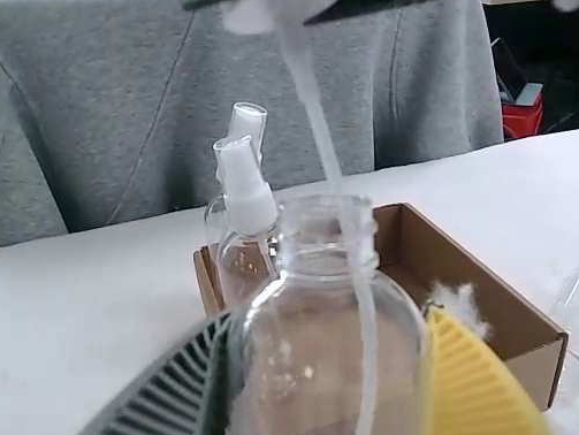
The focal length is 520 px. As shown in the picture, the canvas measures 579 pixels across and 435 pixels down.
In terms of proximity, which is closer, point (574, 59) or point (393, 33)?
point (393, 33)

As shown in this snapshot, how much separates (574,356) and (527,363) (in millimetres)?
67

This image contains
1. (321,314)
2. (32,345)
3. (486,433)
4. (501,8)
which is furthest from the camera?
(501,8)

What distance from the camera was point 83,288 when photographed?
403 millimetres

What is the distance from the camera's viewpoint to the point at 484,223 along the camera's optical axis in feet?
1.37

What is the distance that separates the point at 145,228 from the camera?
47.6cm

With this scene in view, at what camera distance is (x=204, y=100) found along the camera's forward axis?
47.2 cm

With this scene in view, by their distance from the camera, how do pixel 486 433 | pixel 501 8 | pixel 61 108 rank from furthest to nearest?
pixel 501 8, pixel 61 108, pixel 486 433

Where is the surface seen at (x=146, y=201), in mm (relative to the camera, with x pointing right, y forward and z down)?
(-138, 507, -15)

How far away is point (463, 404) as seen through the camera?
0.09 m

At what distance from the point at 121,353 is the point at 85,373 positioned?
0.075ft

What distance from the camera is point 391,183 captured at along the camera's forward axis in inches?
19.75

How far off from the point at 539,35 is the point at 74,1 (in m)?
1.93

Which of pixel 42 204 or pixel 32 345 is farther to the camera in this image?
pixel 42 204

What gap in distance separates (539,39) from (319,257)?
2144 mm

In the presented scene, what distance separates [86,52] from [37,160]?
0.354ft

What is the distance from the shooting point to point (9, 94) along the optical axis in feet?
1.45

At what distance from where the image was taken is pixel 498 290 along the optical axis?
0.29m

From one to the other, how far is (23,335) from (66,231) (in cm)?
14.7

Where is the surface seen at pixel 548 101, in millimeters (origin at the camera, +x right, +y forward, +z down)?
(891, 1762, -398)

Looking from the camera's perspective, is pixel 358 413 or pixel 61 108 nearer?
pixel 358 413

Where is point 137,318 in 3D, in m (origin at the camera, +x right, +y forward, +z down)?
(-0.105, 0.364, 0.070)

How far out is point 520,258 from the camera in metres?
0.37
